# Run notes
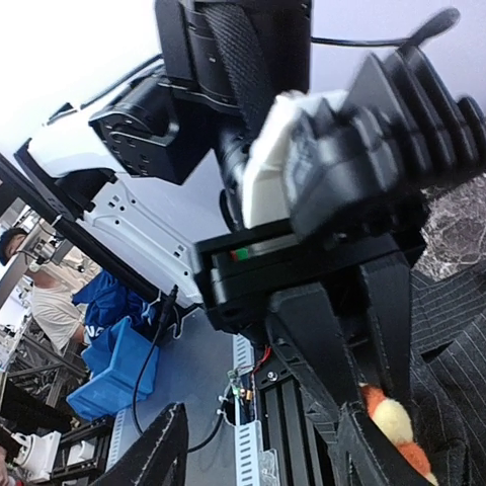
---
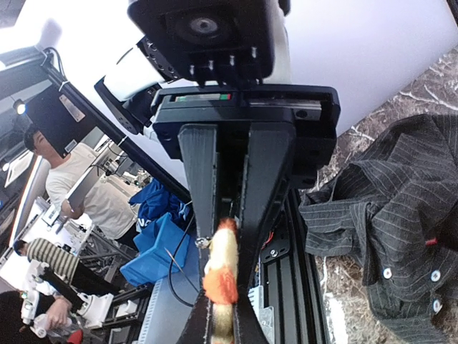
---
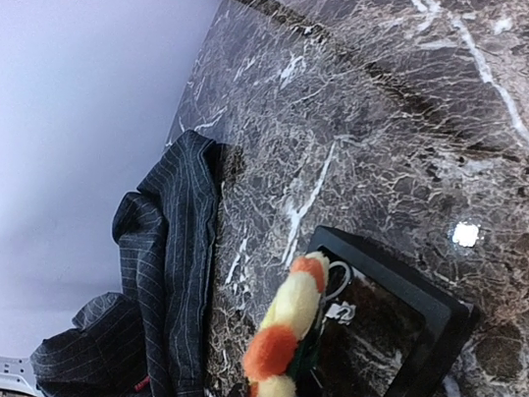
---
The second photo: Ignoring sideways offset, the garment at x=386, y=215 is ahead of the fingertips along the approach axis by 0.119 m.
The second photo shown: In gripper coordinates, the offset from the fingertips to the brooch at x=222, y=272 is 0.001 m to the left, 0.019 m up and 0.003 m back.
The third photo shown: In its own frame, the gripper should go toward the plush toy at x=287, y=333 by 0.000 m to the left and 0.027 m up.
